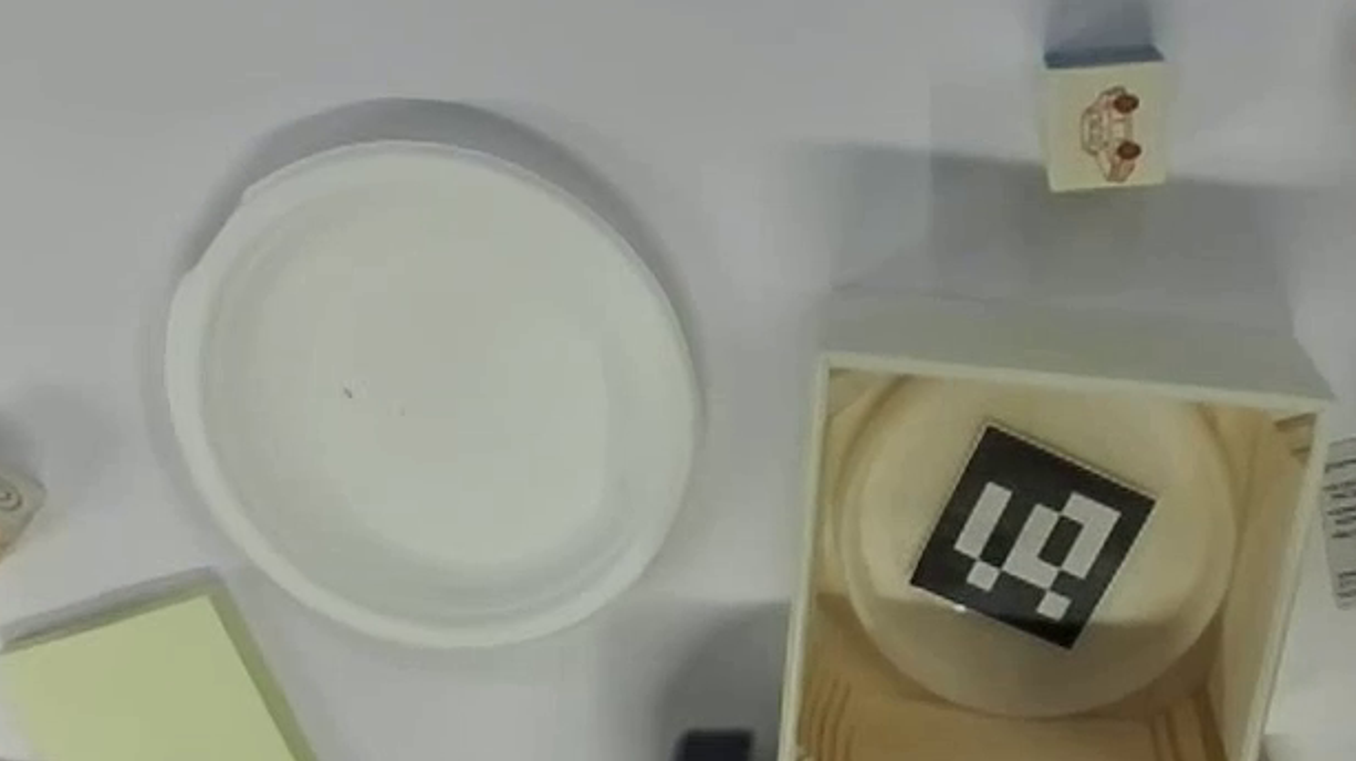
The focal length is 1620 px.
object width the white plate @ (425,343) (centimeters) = 14.8
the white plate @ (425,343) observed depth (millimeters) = 468
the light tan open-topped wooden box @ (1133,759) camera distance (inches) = 19.4
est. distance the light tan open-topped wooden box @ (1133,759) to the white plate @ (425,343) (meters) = 0.243
